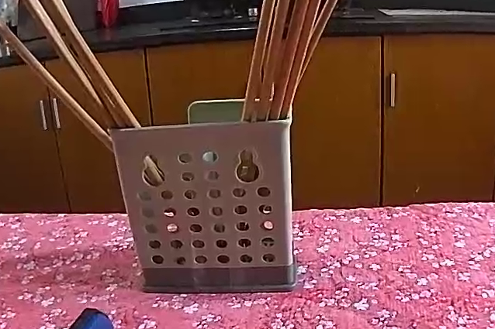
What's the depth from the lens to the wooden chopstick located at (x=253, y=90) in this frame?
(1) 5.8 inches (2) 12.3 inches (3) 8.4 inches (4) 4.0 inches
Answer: (2) 12.3 inches
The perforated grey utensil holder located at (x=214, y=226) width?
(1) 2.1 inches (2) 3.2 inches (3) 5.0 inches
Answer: (3) 5.0 inches
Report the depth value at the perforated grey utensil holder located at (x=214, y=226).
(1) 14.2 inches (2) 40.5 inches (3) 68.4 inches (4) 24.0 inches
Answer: (1) 14.2 inches
